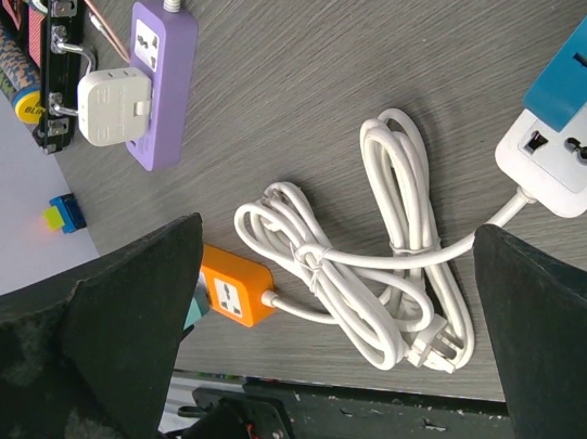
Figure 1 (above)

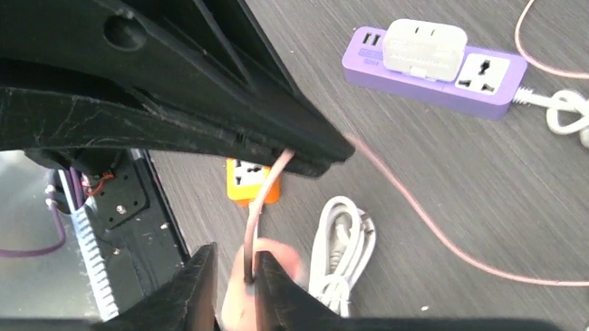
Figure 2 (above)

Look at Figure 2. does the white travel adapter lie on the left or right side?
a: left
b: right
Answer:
b
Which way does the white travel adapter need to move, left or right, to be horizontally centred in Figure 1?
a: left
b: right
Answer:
b
